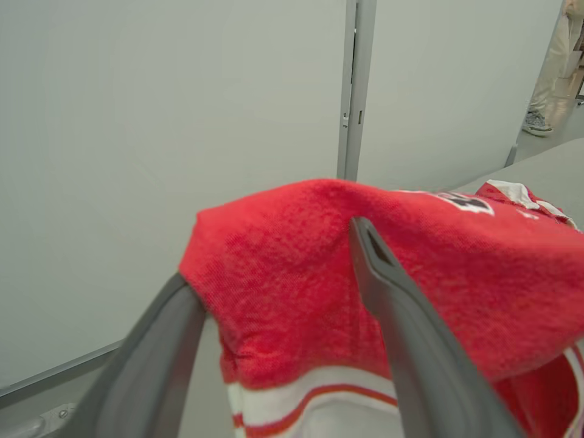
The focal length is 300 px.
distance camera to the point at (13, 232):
46.1 centimetres
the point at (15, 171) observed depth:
42.6 centimetres
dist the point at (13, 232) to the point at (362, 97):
76.8 centimetres
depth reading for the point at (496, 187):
52.1 centimetres
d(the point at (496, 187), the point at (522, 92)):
93.6 centimetres
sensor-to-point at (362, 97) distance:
73.6 centimetres
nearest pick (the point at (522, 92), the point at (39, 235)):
the point at (39, 235)
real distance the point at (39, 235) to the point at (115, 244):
12.2 centimetres
